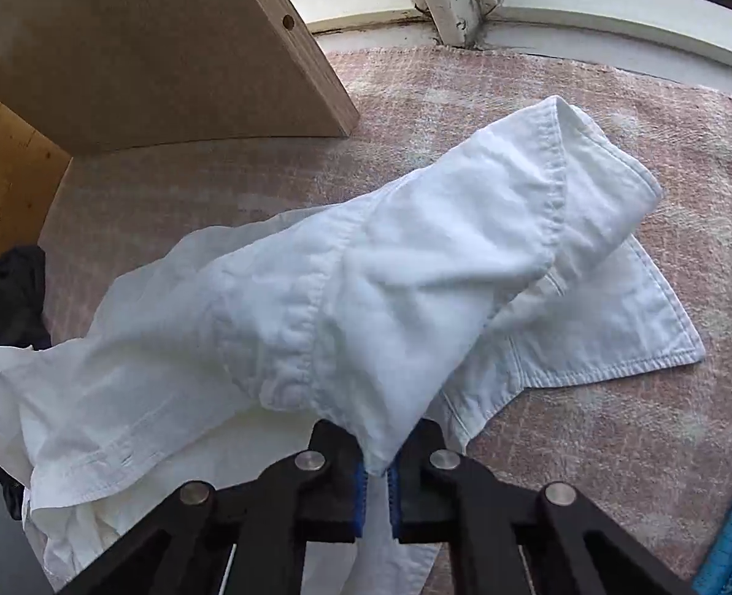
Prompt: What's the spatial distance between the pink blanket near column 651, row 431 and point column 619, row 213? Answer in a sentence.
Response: Going straight from the pink blanket near column 651, row 431 to point column 619, row 213 covers 7.9 centimetres.

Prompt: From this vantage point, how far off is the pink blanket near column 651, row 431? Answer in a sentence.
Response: The distance from the camera to the pink blanket near column 651, row 431 comes out to 10.1 centimetres.

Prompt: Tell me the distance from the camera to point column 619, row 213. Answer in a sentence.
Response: The distance from the camera to point column 619, row 213 is 10.2 centimetres.

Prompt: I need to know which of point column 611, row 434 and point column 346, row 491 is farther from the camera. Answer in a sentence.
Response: Of the pair point column 611, row 434 and point column 346, row 491, the one farther out is point column 611, row 434.

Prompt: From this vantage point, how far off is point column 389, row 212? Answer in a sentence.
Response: As far as I can tell, point column 389, row 212 is 10.7 centimetres from the camera.

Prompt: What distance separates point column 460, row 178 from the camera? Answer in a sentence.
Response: The range from the camera to point column 460, row 178 is 10.6 centimetres.

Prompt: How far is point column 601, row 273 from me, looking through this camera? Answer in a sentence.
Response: Measured from the camera, point column 601, row 273 is 11.9 centimetres away.

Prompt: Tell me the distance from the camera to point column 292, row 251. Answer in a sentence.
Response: Relative to the camera, point column 292, row 251 sits at a depth of 11.2 centimetres.

